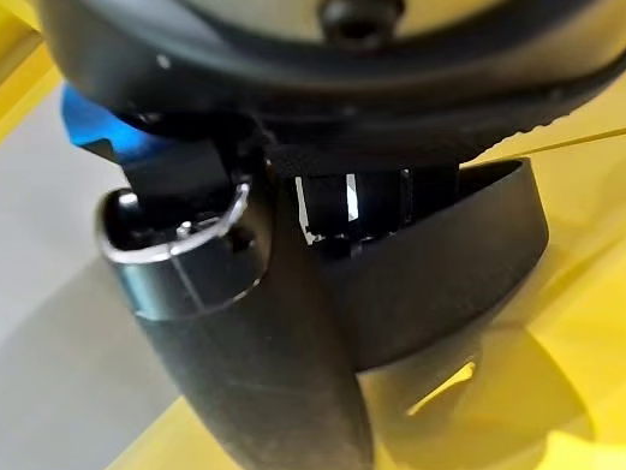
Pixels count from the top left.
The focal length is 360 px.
### Would you say the spot at pixel [115, 33] or the spot at pixel [349, 406] is farther from the camera?
The spot at pixel [349, 406]

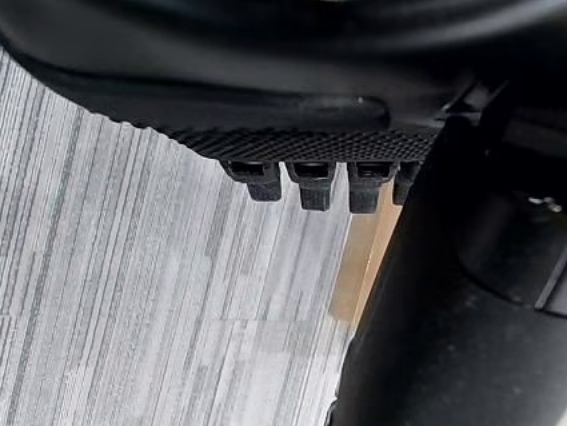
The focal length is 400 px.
### Would you say the spot at pixel [95, 382] or the spot at pixel [407, 293] is farther from the camera?
The spot at pixel [95, 382]

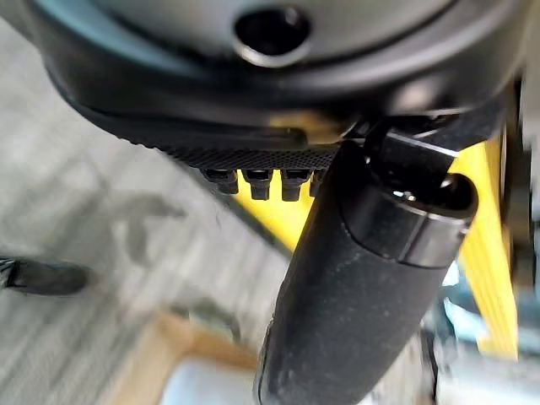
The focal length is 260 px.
### Would you say the spot at pixel [126, 261] or the spot at pixel [453, 248] is farther from the camera?
The spot at pixel [126, 261]

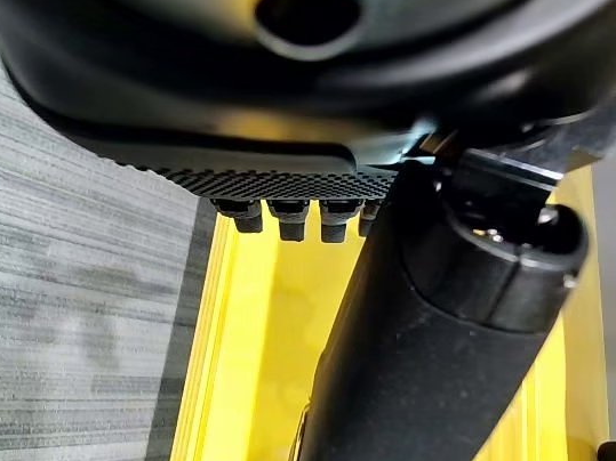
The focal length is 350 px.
### Would you say the spot at pixel [343, 313] or the spot at pixel [94, 106] is farther from the camera?
The spot at pixel [343, 313]

